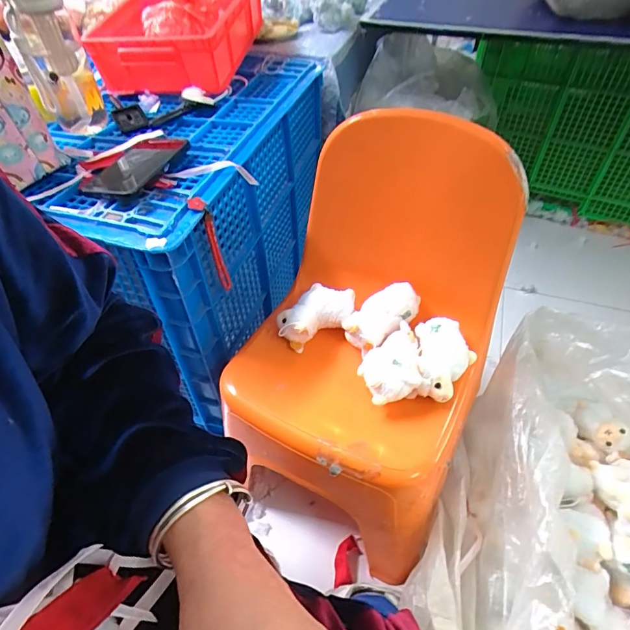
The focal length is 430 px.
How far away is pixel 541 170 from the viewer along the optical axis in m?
1.379

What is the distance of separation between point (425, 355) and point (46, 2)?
0.703m

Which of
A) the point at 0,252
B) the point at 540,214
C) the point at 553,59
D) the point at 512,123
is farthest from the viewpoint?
the point at 512,123

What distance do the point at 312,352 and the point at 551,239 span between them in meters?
1.014

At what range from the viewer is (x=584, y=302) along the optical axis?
1.106 metres

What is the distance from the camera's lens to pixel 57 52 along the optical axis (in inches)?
24.46

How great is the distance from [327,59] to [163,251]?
2.073 feet

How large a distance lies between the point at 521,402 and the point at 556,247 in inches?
32.48

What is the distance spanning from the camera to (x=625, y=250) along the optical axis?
1.254m

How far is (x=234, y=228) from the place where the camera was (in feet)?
2.178

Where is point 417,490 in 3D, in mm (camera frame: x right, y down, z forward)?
(125, 212, 518)

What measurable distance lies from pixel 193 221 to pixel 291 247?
1.446ft

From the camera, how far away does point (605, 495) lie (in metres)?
0.646

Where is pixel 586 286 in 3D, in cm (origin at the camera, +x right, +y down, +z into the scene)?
(72.3, -7.5, 113.6)

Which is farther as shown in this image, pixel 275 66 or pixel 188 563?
pixel 275 66

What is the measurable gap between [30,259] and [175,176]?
0.368 m

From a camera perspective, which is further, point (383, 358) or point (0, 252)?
point (383, 358)

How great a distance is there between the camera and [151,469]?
271mm

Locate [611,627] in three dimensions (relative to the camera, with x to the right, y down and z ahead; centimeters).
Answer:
(40.4, 42.6, 58.3)

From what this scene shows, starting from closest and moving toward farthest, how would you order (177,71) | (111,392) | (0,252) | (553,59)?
(0,252) → (111,392) → (177,71) → (553,59)

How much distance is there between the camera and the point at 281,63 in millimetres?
830

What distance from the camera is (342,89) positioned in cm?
103.7

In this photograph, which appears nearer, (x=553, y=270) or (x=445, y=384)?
(x=445, y=384)
